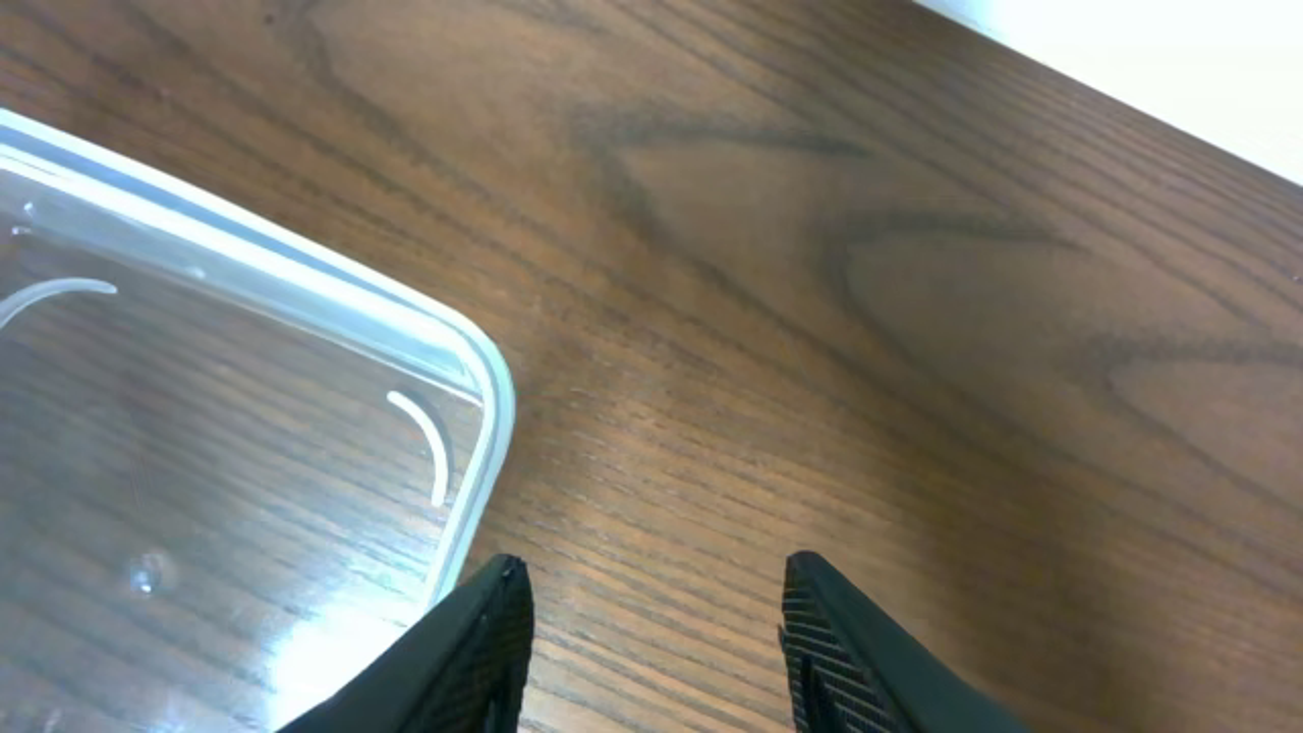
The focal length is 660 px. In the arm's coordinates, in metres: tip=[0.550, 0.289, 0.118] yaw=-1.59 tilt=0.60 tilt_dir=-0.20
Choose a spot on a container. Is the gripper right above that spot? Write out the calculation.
Container: pixel (259, 406)
Spot straight below the gripper: (598, 531)
Error right in the image ~ -0.108 m
Error up in the image ~ 0.038 m
Image right, in the arm's axes = (cos(yaw), sin(yaw)) = (cos(-1.59), sin(-1.59)) = (-0.019, -1.000)
Image up, in the arm's axes = (-sin(yaw), cos(yaw)) = (1.000, -0.019)
Move = error right * image right + error up * image up = -0.108 * (-0.019, -1.000) + 0.038 * (1.000, -0.019) = (0.040, 0.107) m
New position = tip + move = (0.550, 0.289) + (0.040, 0.107) = (0.590, 0.396) m
Length of the move = sqrt(0.040**2 + 0.107**2) = 0.114 m
Lined up (within 0.02 m)? 0.114 >= 0.02, so no
